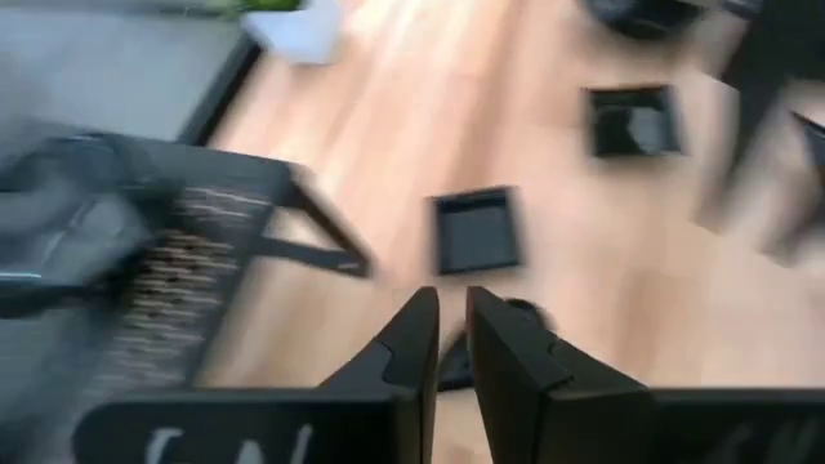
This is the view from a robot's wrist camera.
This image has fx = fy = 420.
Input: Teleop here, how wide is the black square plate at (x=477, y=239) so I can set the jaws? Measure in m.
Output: Around 0.056 metres, I'd say.
